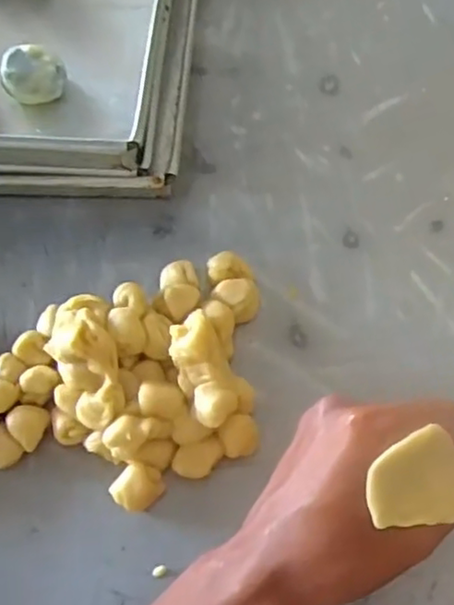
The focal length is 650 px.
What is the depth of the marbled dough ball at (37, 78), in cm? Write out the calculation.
Edges: (0, 74), (66, 74)
Real size: about 4.1 cm
Apparent size = 66 - 0 = 66 px
Distance = focal length * real size / apparent size = 650 * 4.1 / 66 = 40.4 cm
